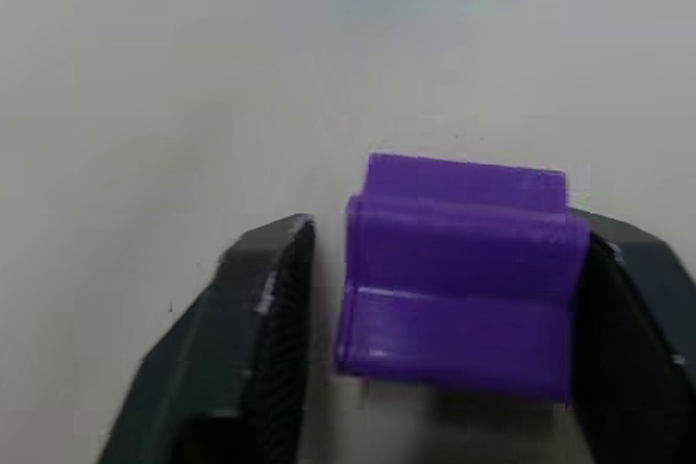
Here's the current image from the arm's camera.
Based on the photo, is the threaded purple plastic cube at column 466, row 251 too wide to grip with fingers that open to 4.2 centimeters?
no

which direction does the threaded purple plastic cube at column 466, row 251 have to move sideways to be centered in the pic?
left

